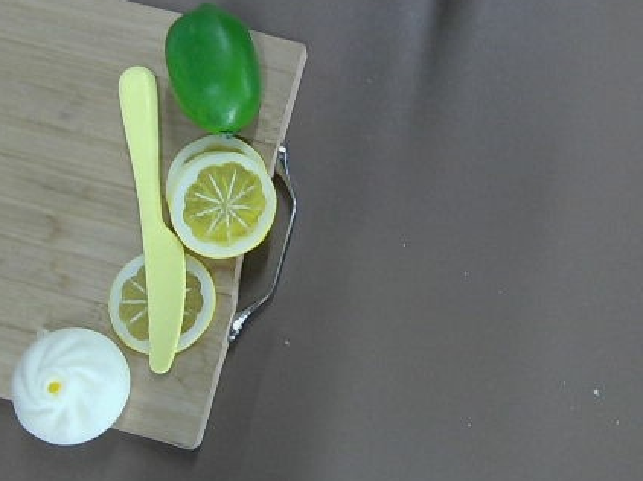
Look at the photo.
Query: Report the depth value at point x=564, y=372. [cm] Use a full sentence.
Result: The distance from the camera to point x=564, y=372 is 40.2 centimeters.
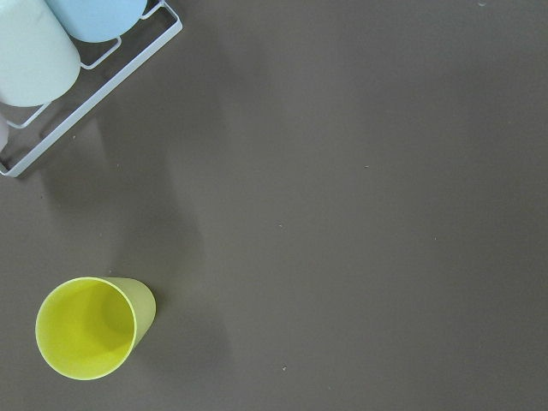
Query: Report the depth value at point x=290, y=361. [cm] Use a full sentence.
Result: The distance from the camera to point x=290, y=361 is 37.0 centimeters.
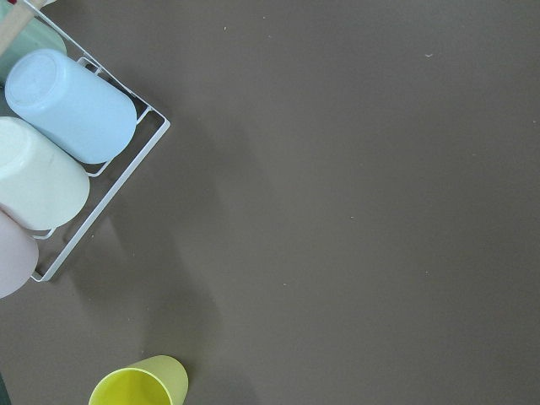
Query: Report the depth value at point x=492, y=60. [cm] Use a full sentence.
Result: The distance from the camera to point x=492, y=60 is 42.6 centimeters.
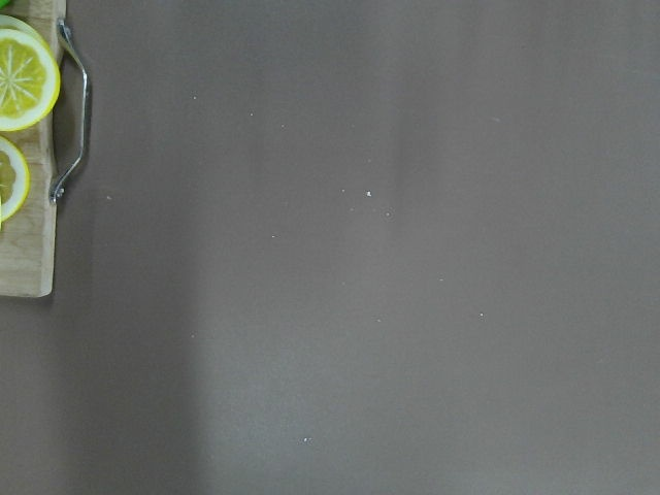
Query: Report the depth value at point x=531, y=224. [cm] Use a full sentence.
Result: The distance from the camera to point x=531, y=224 is 35.8 centimeters.
